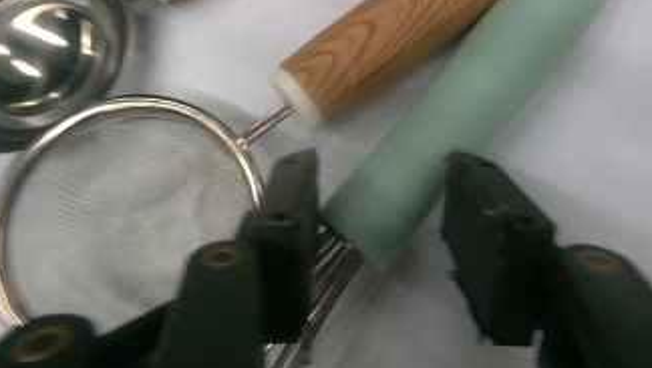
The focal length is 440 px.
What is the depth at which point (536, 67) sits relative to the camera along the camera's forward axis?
4.62 inches

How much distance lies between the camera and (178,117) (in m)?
0.120

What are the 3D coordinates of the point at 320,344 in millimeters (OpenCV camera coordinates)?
(-1, 46, 127)

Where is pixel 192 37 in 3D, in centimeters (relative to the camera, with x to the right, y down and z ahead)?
(-4.7, -5.2, 15.4)

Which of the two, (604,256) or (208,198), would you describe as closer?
(604,256)

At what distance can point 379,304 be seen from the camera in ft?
0.414

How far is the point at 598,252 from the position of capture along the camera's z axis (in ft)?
0.226

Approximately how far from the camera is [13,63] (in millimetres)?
151

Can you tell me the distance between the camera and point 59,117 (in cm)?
14.3

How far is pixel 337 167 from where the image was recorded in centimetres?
13.6

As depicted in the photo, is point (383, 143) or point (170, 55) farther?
point (170, 55)

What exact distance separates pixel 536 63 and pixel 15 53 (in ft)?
0.554

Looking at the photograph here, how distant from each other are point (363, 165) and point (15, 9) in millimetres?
144

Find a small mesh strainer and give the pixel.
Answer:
(125, 208)

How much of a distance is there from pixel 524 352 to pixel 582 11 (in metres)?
0.096

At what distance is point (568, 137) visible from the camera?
0.414 feet

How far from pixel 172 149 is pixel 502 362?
119 mm
